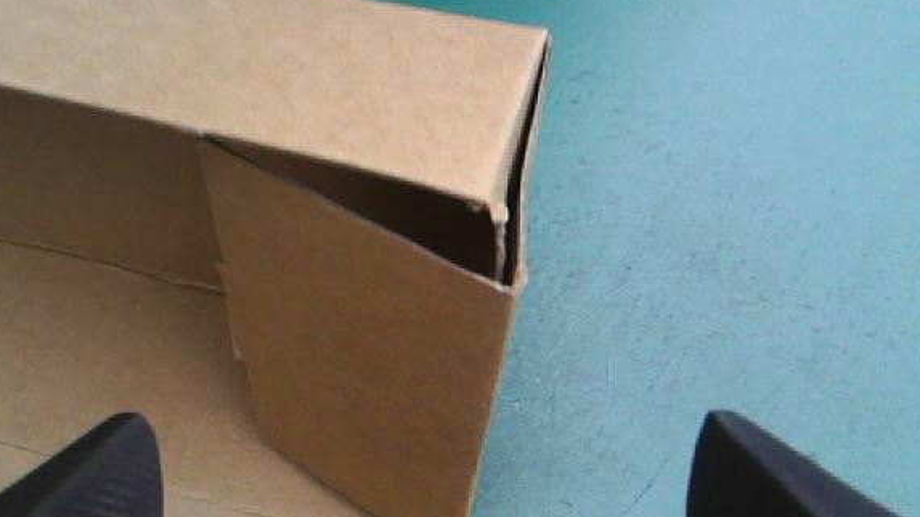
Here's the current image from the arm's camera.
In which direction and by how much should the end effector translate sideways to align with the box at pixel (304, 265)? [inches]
The side offset from the fingertips to the box at pixel (304, 265) works out to 1.3 in to the left.
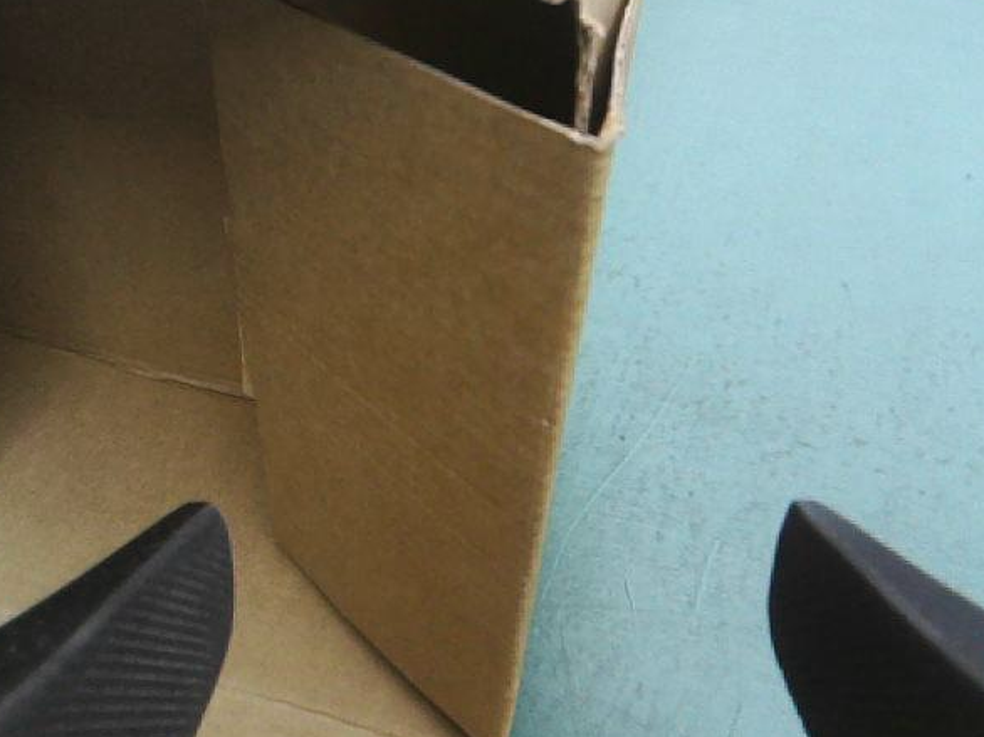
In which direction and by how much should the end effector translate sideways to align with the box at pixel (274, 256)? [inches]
The side offset from the fingertips to the box works out to 2.0 in to the left.
